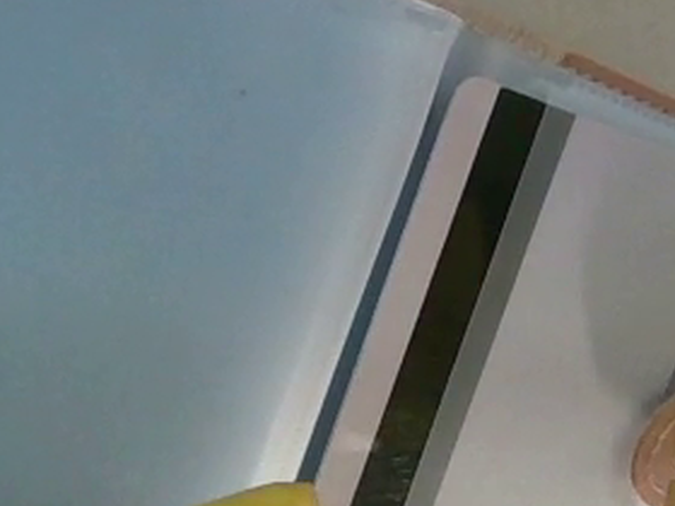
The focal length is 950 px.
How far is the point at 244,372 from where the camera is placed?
10.6 cm

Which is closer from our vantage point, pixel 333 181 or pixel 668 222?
pixel 333 181

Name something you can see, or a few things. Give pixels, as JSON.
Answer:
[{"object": "clear sleeve", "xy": [570, 316]}]

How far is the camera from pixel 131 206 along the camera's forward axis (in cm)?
9.5

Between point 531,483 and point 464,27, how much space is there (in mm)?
66

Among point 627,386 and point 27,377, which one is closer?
point 27,377

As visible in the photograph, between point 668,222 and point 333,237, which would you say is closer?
point 333,237

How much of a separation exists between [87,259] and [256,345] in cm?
2.1

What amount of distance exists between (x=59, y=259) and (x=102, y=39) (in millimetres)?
21

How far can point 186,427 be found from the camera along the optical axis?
0.346 ft

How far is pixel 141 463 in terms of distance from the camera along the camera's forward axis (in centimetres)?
10.5

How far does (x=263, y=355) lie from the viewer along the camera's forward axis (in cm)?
10.7

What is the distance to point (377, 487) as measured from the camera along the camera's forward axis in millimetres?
123

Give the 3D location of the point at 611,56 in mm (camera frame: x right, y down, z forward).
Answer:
(39, -28, 131)

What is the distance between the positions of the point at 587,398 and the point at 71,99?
0.083 m

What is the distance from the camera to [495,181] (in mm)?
115

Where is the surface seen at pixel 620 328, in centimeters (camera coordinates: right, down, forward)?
(4.1, 1.1, 13.4)

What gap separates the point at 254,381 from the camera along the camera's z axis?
107 millimetres
